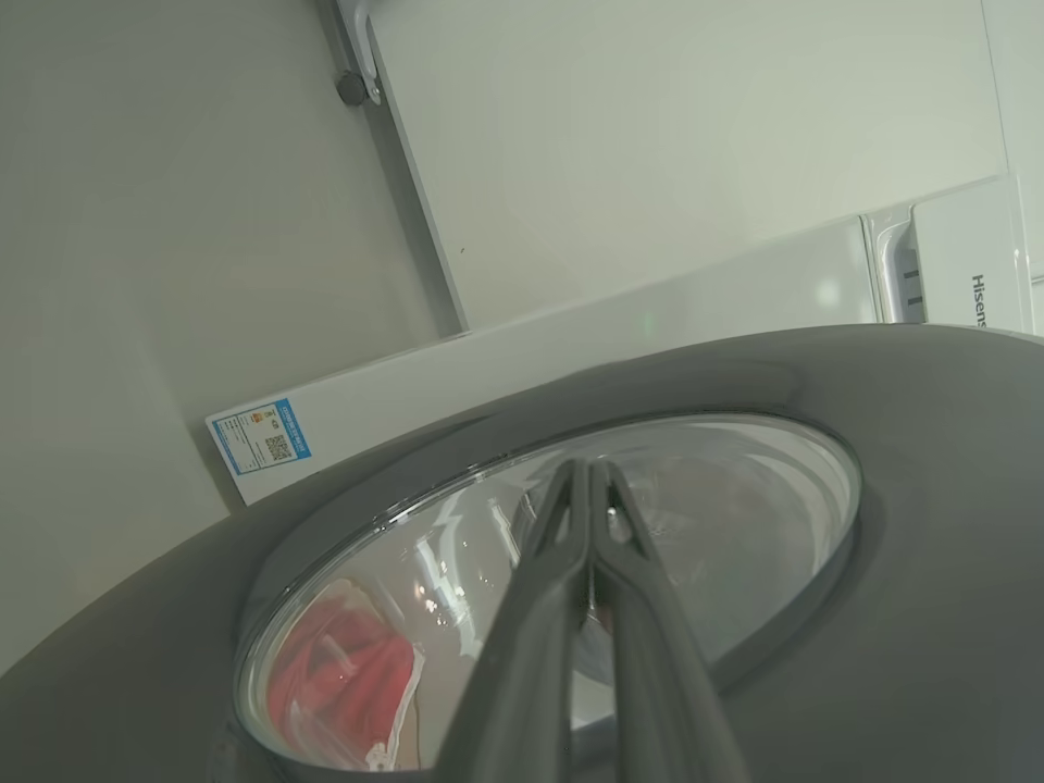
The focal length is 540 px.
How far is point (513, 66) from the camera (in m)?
0.948
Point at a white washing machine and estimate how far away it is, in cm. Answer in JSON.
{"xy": [645, 315], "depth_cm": 45.5}
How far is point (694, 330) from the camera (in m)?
0.453
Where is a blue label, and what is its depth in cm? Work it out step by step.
Location: (259, 435)
Edges: (252, 409), (268, 466)
Size in pixels = √((268 - 252)² + (466 - 409)²) = 59 px
Actual size ≈ 6.4 cm
Distance from the camera = focal length × actual size / size in pixels = 540 × 6.4 / 59 = 58.6 cm
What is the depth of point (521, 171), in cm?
100.1
